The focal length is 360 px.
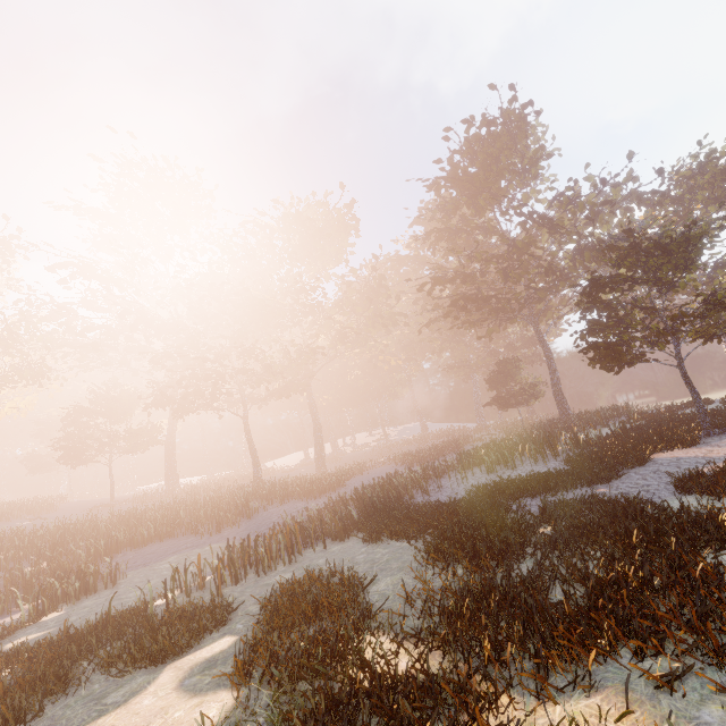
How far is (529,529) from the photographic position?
874cm

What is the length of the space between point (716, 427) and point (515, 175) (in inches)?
910

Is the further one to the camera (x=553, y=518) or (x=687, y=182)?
(x=687, y=182)

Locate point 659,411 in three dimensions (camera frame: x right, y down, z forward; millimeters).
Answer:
(19625, 3190, 24016)

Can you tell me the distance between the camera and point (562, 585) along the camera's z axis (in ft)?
18.4

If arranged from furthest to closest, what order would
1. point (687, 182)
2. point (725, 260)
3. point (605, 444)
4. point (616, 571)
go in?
point (687, 182) > point (725, 260) > point (605, 444) > point (616, 571)

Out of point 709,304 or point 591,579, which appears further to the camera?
point 709,304

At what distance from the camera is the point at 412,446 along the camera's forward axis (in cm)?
5456

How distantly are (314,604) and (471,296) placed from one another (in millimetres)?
24633

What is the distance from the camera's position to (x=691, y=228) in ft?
46.0

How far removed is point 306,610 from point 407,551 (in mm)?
3601

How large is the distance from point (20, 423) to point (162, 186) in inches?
1807

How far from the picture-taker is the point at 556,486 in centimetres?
1190

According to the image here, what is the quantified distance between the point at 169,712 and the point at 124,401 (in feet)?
142

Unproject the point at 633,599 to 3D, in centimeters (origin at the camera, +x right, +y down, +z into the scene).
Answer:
(372, 325, 499)

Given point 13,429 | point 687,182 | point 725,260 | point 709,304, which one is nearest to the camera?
point 709,304

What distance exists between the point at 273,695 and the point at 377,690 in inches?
62.8

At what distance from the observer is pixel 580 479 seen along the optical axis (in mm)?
12484

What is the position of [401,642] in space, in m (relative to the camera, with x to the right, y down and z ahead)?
(0.59, 4.36, 5.66)

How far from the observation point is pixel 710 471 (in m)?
9.54

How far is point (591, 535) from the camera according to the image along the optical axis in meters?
7.32

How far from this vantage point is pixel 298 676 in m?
5.20
